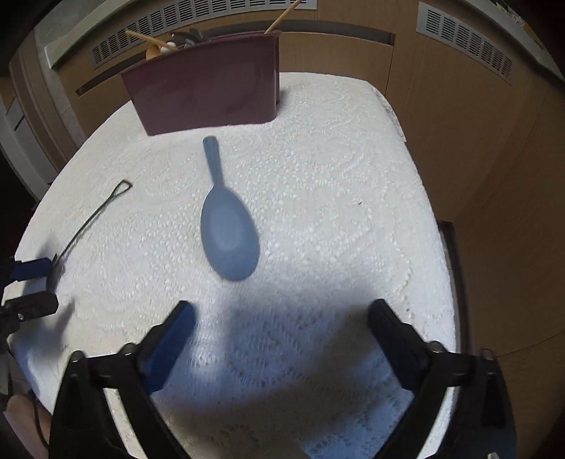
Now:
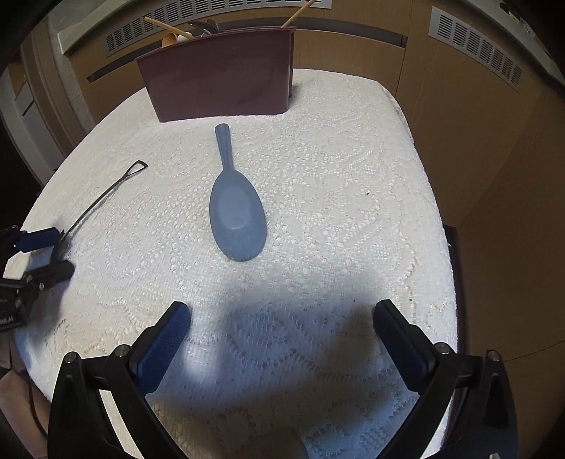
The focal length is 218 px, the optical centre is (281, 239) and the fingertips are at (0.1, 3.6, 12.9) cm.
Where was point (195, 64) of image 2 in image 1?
[178, 76]
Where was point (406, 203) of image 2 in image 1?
[400, 211]
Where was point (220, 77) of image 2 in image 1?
[205, 87]
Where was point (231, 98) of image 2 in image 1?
[218, 108]
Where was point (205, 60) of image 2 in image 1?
[189, 71]
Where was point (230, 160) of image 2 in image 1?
[219, 175]
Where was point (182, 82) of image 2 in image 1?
[167, 95]
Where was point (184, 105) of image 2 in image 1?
[171, 117]
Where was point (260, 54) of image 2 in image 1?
[244, 62]
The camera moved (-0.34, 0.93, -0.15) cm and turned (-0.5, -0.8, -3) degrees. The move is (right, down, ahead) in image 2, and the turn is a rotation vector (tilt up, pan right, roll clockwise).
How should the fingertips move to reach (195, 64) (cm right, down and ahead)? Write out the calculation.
Same point in image 1: (178, 76)
Lens distortion: too large to triangulate
Depth by eye ~ 16.2 cm
Right of the camera ~ -9.2 cm
Down from the camera ~ -18.7 cm
Offset = (right, down, depth) - fingertips = (-9.2, -18.7, 16.2) - (0.1, 3.6, 12.9) = (-9.3, -22.3, 3.3) cm
Between the fingers? no
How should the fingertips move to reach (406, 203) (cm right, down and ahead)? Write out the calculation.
Same point in image 1: (400, 211)
Lens distortion: too large to triangulate
Depth by eye ~ 14.8 cm
Right of the camera ~ 9.7 cm
Down from the camera ~ -2.8 cm
Offset = (right, down, depth) - fingertips = (9.7, -2.8, 14.8) - (0.1, 3.6, 12.9) = (9.6, -6.4, 1.9) cm
Between the fingers? no
